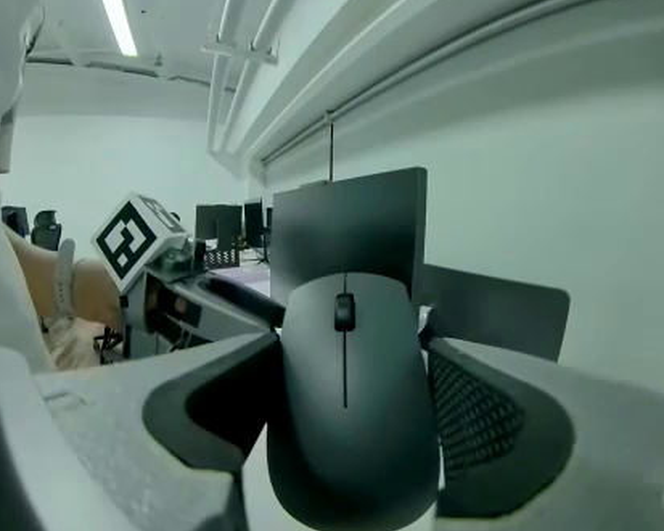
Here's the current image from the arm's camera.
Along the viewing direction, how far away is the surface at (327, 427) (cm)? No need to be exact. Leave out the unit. 8
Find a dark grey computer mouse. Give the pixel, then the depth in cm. (346, 401), 8 cm
